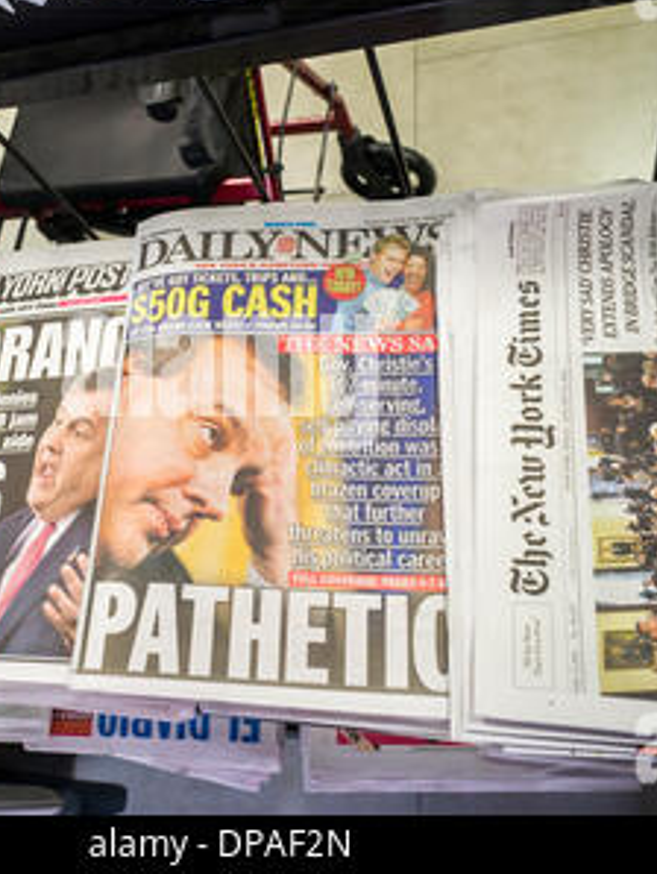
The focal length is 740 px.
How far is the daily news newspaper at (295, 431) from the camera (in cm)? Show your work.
Endpoints: (269, 205), (269, 713)
True size ≈ 33.8 cm
Apparent size = 713 - 205 = 508 px
Depth = focal length * true size / apparent size = 740 * 33.8 / 508 = 49.2 cm
